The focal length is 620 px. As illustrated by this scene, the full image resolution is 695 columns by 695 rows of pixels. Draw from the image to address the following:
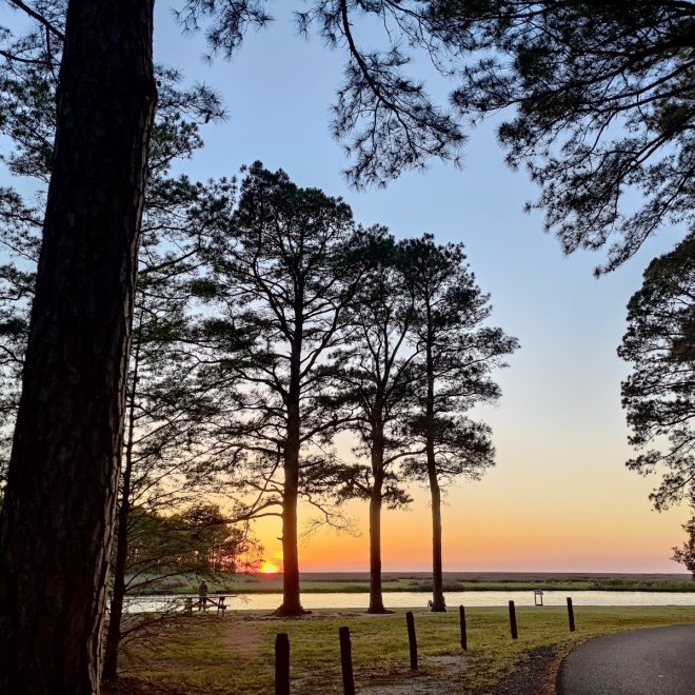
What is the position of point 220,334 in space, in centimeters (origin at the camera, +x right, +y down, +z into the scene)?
(-388, -40, 1911)

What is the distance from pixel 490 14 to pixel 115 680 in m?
10.3

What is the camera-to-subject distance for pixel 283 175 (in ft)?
72.1

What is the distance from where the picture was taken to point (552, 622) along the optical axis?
19484 mm

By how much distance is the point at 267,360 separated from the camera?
21625 mm

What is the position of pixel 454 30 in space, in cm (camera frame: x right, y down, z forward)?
(114, -337, 664)

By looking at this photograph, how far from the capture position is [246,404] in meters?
21.6

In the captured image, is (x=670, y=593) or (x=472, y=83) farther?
(x=670, y=593)

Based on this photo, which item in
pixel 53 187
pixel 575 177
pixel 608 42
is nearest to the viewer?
pixel 53 187

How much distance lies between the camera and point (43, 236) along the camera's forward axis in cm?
304

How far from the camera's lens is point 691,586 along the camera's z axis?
167ft

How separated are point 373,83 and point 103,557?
523 centimetres

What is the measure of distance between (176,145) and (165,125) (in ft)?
1.31

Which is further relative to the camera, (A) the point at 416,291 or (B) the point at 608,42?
(A) the point at 416,291

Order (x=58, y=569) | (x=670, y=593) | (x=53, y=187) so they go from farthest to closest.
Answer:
(x=670, y=593), (x=53, y=187), (x=58, y=569)

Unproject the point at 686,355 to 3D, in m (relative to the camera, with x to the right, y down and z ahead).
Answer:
(7.92, 0.18, 14.62)

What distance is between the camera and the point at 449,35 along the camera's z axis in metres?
6.59

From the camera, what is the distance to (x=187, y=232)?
41.3ft

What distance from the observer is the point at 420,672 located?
1033 centimetres

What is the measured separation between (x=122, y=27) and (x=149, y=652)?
41.7 ft

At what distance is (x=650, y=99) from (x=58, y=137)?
6.82 metres

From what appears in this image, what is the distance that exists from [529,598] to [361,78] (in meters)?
37.0

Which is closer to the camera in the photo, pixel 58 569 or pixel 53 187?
pixel 58 569
